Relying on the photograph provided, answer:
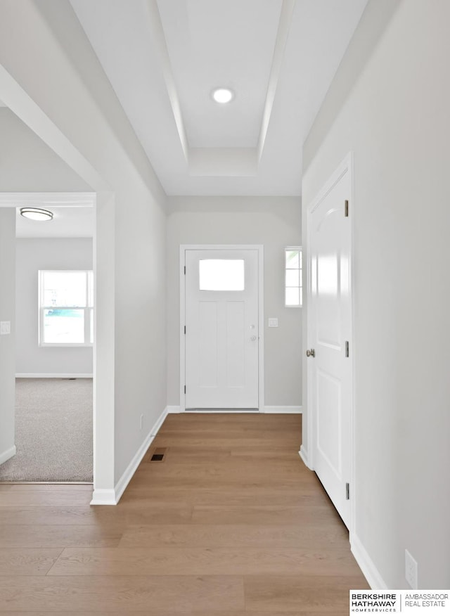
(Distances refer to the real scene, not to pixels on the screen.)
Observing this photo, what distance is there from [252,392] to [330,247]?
2.54 m

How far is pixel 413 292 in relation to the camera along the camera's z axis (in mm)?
1297

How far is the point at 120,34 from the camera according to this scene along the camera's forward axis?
1920 millimetres

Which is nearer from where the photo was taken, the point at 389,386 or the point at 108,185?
the point at 389,386

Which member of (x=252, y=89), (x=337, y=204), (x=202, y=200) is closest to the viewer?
(x=337, y=204)

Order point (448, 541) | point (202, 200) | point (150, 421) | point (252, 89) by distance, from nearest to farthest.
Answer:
point (448, 541), point (252, 89), point (150, 421), point (202, 200)

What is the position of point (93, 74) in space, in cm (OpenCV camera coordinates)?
(-73, -129, 203)

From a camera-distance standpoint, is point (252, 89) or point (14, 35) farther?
point (252, 89)

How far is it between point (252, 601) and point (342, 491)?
31.8 inches

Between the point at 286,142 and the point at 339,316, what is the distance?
5.67 ft

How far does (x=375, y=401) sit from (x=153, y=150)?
9.05ft

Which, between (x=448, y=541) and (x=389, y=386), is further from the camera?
(x=389, y=386)

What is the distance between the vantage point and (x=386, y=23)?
4.99 feet

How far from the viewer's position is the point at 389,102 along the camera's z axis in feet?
4.85

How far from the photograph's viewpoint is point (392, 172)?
4.78 ft

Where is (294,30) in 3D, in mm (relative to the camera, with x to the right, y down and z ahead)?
(360, -1441, 1901)

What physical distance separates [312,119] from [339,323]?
162 centimetres

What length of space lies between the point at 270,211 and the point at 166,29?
2.47 metres

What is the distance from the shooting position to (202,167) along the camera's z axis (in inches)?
150

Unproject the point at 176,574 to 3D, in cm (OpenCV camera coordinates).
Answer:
(-23, 124, 170)

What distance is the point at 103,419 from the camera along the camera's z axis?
2.37 metres

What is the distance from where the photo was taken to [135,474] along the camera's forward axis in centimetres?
278

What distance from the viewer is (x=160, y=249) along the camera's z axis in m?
4.06
